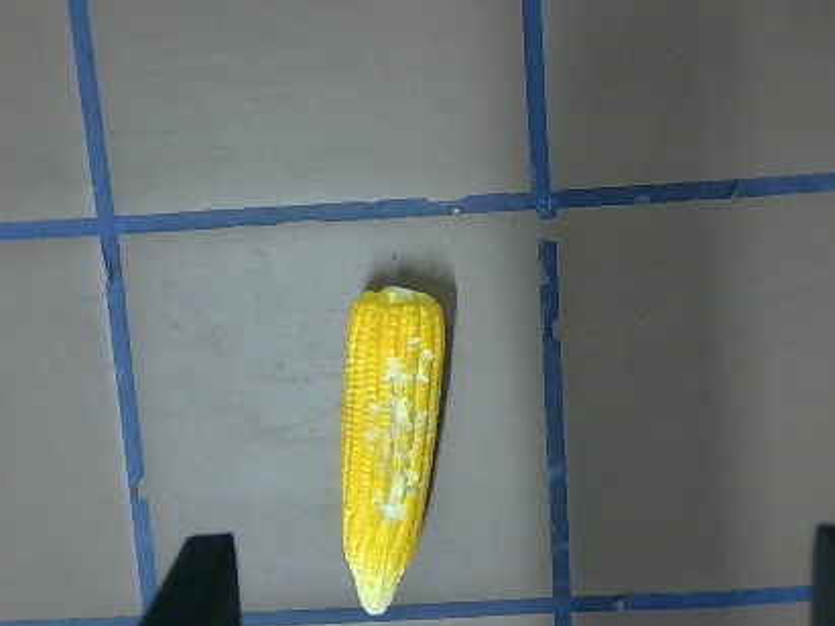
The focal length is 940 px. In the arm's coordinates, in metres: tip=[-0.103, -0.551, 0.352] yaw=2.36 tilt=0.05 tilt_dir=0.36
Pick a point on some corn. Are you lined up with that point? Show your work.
Corn: pixel (395, 324)
Going straight down, the gripper lands at: (482, 221)
Offset right in the picture ≈ -0.045 m
Offset up in the picture ≈ -0.047 m
Picture right, in the arm's axes = (cos(yaw), sin(yaw)) = (cos(2.36), sin(2.36)) = (-0.710, 0.704)
Picture up, in the arm's axes = (-sin(yaw), cos(yaw)) = (-0.704, -0.710)
Move = offset right · picture right + offset up · picture up = -0.045 · (-0.710, 0.704) + (-0.047) · (-0.704, -0.710) = (0.065, 0.002) m
Target = tip + move = (-0.103, -0.551) + (0.065, 0.002) = (-0.038, -0.549) m
Length of the move = √(0.065² + 0.002²) = 0.065 m
Lined up (within 0.02 m)? 0.065 ≥ 0.02, so no
